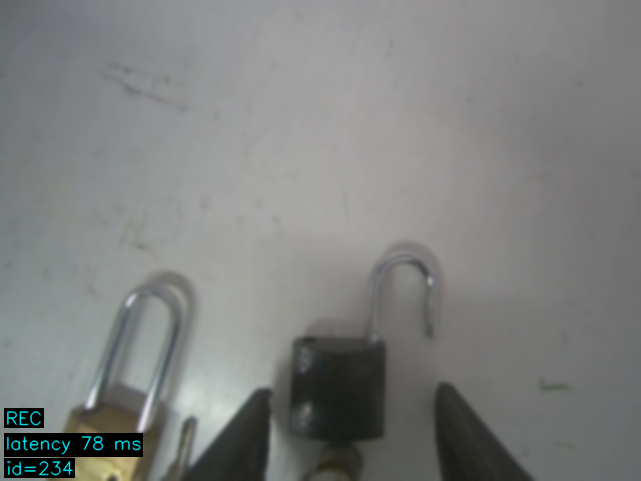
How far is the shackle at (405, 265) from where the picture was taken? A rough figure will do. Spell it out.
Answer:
Ten centimetres.
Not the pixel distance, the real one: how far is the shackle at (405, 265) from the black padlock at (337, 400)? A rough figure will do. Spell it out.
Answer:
Five centimetres.
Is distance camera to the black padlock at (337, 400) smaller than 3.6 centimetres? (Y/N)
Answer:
N.
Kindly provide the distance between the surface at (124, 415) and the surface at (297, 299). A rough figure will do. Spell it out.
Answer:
Eight centimetres.
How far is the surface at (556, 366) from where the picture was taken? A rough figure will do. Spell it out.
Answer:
Eight centimetres.
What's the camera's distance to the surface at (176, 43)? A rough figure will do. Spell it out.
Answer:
Twelve centimetres.
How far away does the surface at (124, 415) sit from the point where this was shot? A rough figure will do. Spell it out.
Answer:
Ten centimetres.
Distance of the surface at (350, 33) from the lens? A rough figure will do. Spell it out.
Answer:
Eleven centimetres.
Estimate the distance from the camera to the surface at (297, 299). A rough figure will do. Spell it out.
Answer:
Ten centimetres.
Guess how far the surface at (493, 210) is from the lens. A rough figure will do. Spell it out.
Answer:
Nine centimetres.
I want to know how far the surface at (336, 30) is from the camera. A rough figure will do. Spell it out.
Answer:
Eleven centimetres.
